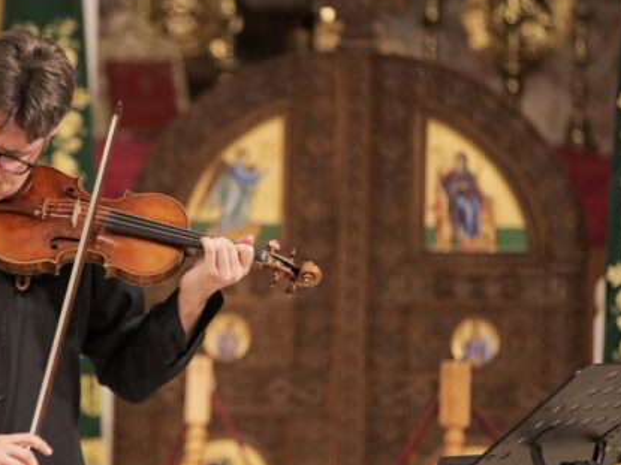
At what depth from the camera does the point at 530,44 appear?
1845cm

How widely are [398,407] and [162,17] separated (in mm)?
4284

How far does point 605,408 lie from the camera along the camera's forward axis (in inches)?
363

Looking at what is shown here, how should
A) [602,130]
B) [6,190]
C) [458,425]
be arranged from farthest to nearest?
[602,130] → [458,425] → [6,190]

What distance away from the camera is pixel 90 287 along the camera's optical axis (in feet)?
28.7

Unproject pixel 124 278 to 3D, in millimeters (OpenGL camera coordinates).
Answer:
(-397, -99, -8559)

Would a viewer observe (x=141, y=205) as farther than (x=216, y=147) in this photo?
No

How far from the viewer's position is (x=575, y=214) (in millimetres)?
14766

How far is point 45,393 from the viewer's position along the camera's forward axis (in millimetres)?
8280

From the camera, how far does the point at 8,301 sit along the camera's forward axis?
8.50 metres

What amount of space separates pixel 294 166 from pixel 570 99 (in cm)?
485

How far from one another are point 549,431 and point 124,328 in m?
1.11

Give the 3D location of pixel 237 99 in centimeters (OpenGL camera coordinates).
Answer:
(-27, 49, -1485)

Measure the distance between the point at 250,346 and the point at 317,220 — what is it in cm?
53

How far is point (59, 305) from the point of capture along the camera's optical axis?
8598 mm

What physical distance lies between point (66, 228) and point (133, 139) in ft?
26.9

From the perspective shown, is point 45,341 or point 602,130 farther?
point 602,130

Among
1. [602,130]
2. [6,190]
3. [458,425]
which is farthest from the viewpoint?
[602,130]

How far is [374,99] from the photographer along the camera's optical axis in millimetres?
14867

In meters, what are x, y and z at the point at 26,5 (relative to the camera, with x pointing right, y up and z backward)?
(-1.02, 0.82, -14.39)

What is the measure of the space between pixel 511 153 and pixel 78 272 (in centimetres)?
653

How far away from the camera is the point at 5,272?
8.53 meters
